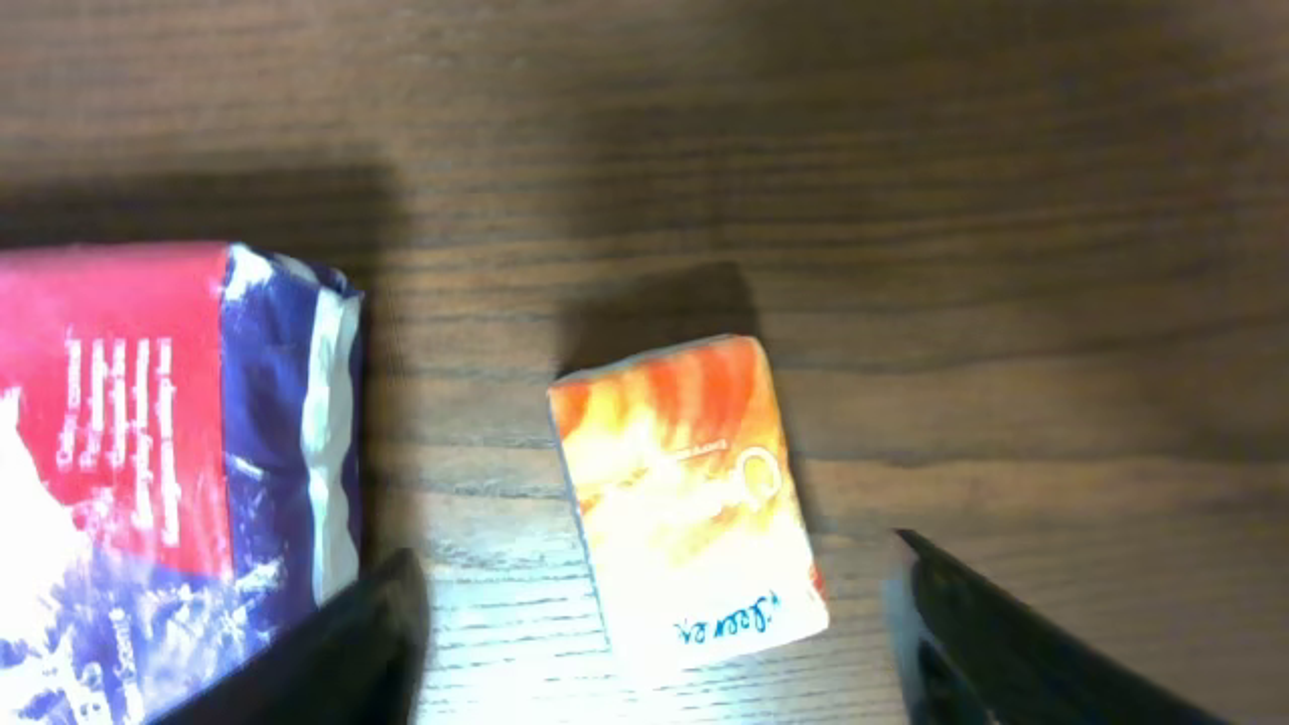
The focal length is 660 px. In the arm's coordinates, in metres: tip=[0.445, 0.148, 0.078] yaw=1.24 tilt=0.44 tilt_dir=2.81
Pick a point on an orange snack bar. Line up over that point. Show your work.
Orange snack bar: at (673, 446)
Going straight down, the gripper lands at: (639, 524)
Error right in the image ≈ 0.007 m
Error up in the image ≈ 0.017 m
Image right, in the arm's axes = (cos(yaw), sin(yaw)) = (cos(1.24), sin(1.24)) = (0.325, 0.946)
Image up, in the arm's axes = (-sin(yaw), cos(yaw)) = (-0.946, 0.325)
Move = error right · image right + error up · image up = 0.007 · (0.325, 0.946) + 0.017 · (-0.946, 0.325) = (-0.014, 0.012) m
Target = tip + move = (0.445, 0.148) + (-0.014, 0.012) = (0.431, 0.160) m
Distance to move = √((-0.014)² + 0.012²) = 0.018 m
Lined up to begin with (within 0.02 m)? 0.018 < 0.02, so yes
